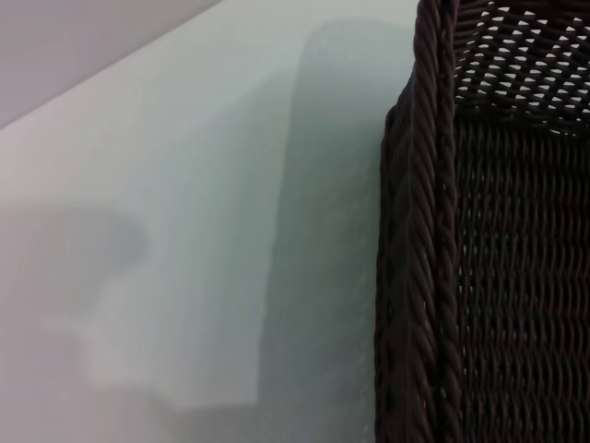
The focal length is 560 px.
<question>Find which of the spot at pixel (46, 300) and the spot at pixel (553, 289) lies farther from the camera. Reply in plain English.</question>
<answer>My answer is the spot at pixel (553, 289).</answer>
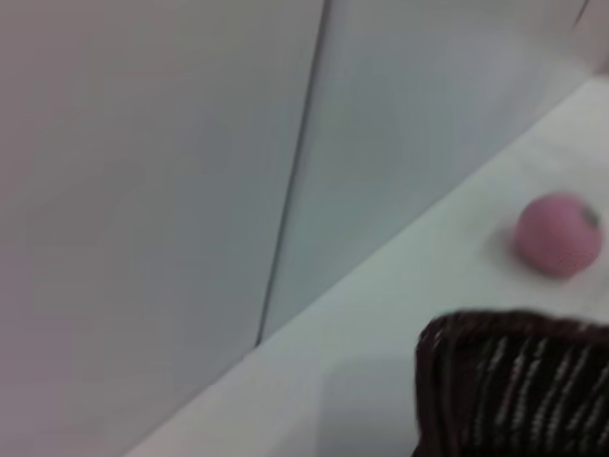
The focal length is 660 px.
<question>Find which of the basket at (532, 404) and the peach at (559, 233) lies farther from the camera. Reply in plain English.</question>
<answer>My answer is the peach.</answer>
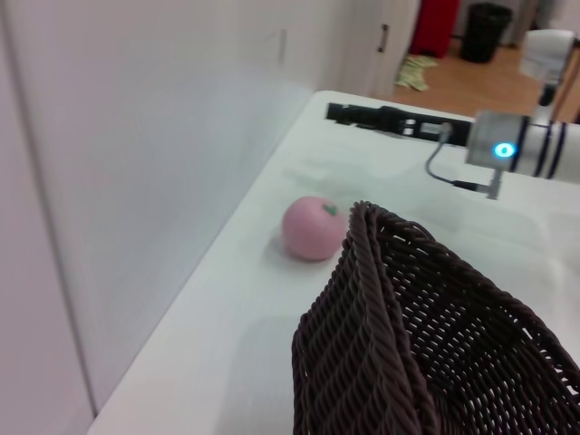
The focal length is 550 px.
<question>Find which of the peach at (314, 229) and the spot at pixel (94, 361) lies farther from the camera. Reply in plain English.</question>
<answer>My answer is the peach at (314, 229).</answer>
